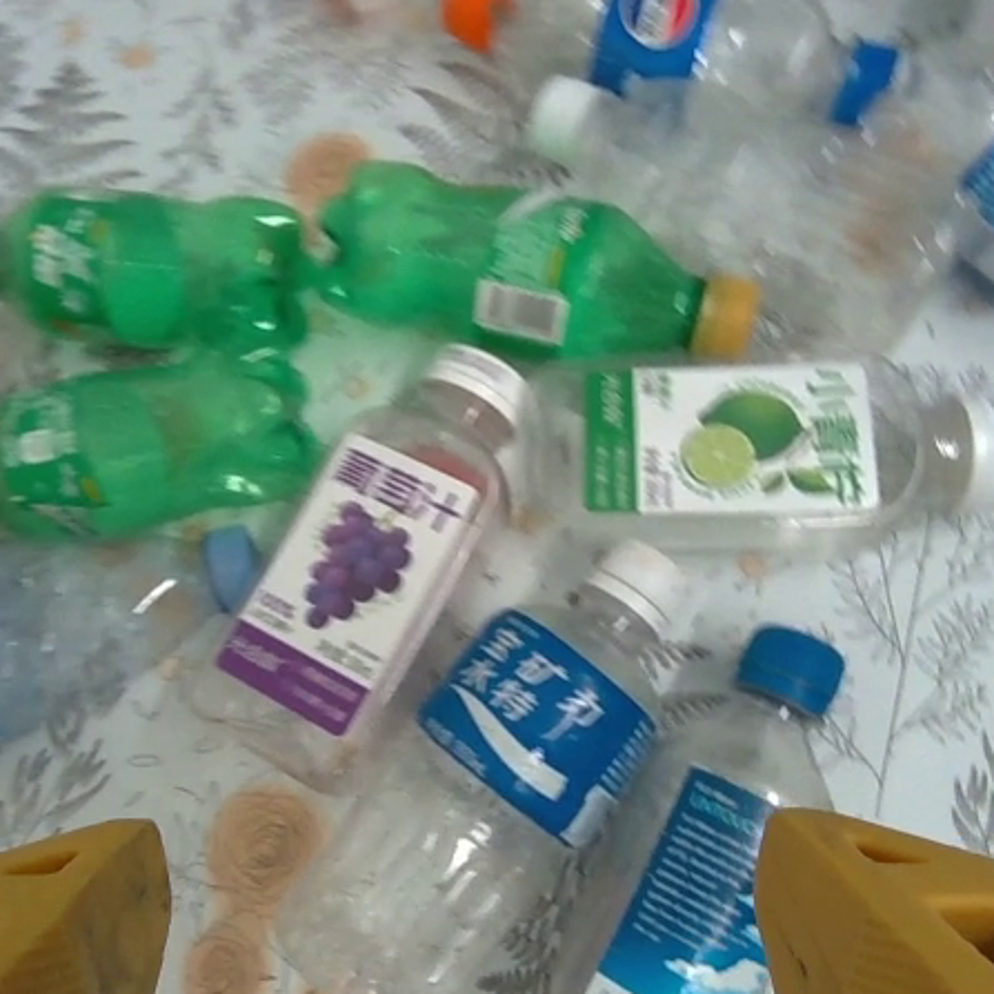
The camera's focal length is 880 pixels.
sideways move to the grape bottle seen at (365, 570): 0.030 meters left
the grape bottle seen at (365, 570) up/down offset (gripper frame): 0.065 meters down
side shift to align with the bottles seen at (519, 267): 0.021 meters right
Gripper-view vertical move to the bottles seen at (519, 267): Up
